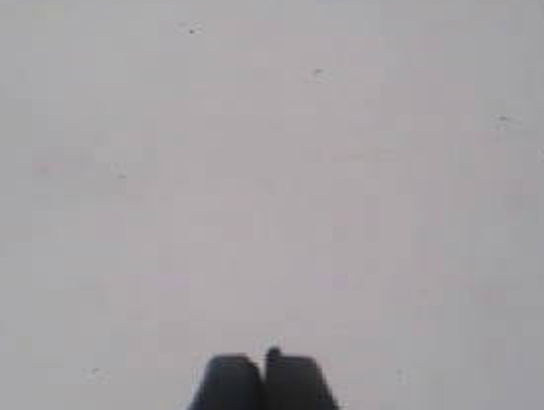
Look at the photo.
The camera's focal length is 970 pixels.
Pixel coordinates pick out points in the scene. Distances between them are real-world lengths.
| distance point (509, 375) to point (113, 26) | 215 millimetres. |
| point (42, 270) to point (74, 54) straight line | 112 millimetres. |
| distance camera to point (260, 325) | 288 millimetres. |
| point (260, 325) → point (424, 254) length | 58 millimetres. |
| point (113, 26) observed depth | 396 millimetres. |
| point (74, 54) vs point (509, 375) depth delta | 107 millimetres. |
